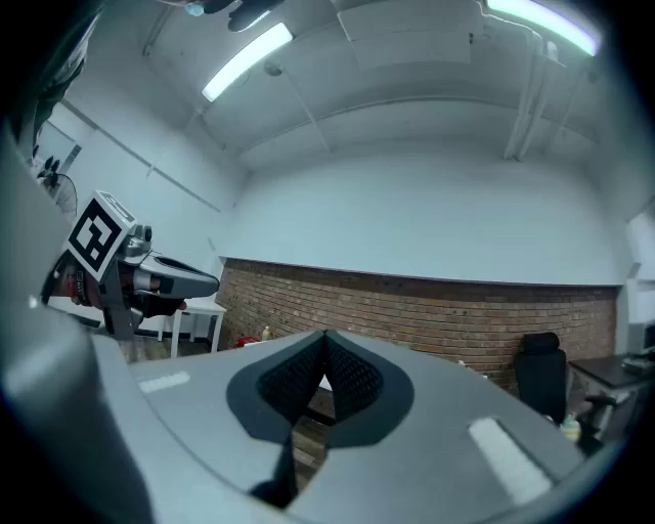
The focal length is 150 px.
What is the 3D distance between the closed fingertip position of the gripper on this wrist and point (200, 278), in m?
0.15

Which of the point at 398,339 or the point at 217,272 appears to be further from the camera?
the point at 217,272

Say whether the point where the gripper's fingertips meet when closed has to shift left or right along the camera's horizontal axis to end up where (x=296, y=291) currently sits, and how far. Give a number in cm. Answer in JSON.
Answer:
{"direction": "left", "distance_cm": 32.3}

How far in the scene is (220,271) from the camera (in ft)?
7.31

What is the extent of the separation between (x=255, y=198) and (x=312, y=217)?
50.75 inches

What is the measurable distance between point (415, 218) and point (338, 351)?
1.37 meters

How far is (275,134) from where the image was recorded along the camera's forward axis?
1.82 m

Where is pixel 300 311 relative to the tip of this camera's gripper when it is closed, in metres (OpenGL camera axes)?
(-0.267, -0.479, -1.371)

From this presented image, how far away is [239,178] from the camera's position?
246.3cm

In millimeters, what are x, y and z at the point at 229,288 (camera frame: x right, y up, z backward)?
(-1445, -441, -2035)

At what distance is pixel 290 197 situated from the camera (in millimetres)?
1886

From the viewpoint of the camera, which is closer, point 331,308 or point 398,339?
point 398,339

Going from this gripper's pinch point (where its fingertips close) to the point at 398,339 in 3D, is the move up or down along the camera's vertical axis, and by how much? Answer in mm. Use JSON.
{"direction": "down", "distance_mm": 584}

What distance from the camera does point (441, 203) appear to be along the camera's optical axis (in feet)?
3.67

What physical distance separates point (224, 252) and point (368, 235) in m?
2.11

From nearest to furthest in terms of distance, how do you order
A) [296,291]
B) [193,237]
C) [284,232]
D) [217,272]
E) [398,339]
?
[398,339] < [296,291] < [284,232] < [193,237] < [217,272]

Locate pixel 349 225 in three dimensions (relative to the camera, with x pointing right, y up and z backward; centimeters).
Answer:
(20.0, 30.2, -140.6)

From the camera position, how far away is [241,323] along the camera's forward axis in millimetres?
1738

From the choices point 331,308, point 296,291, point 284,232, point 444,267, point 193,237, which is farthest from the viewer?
point 193,237

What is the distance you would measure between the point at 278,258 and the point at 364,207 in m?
1.03

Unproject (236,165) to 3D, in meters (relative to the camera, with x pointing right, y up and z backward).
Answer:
(-1.668, 1.707, -2.346)

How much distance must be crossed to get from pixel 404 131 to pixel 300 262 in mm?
1949

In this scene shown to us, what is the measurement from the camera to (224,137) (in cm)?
187.4

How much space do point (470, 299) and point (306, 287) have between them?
57.63 inches

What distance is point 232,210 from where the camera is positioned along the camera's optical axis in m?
2.42

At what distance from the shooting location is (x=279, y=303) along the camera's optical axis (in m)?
1.60

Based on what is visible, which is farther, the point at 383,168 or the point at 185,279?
the point at 383,168
